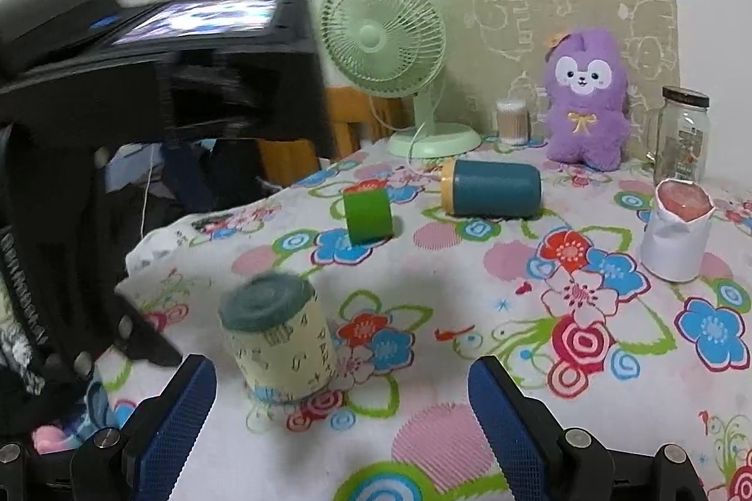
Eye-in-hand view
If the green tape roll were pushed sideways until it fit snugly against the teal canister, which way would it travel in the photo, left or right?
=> right
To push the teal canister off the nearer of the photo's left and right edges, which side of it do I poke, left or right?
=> left
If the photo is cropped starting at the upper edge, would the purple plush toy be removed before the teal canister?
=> yes
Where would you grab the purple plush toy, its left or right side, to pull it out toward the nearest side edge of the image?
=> right
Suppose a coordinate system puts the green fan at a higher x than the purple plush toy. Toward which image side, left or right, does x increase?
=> left
